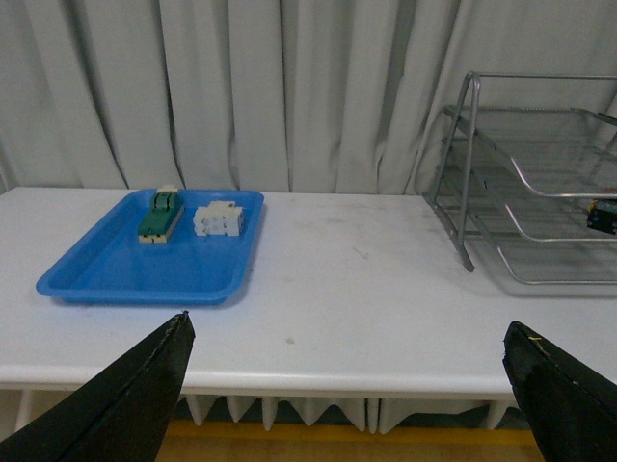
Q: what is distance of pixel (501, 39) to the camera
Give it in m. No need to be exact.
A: The depth is 0.61 m.
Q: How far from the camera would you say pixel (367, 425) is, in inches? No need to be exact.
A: About 42 in from the camera.
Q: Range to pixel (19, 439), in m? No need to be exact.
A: Roughly 0.06 m.
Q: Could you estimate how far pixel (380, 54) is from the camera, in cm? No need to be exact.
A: Depth: 62 cm.
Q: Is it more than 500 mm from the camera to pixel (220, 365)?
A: no
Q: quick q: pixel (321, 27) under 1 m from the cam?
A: yes
